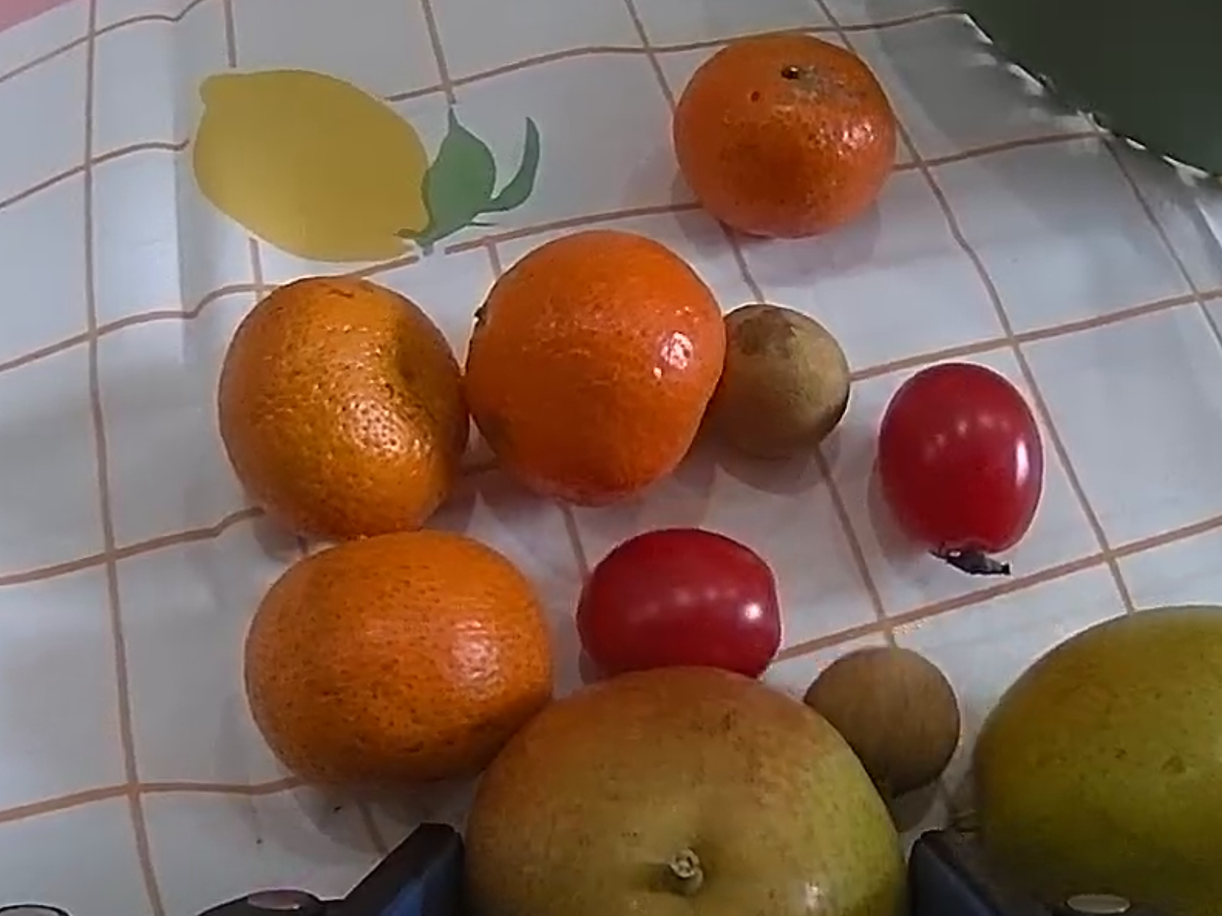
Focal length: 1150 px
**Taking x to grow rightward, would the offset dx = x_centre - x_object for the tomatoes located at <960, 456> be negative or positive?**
negative

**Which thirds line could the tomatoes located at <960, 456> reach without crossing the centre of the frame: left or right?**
right

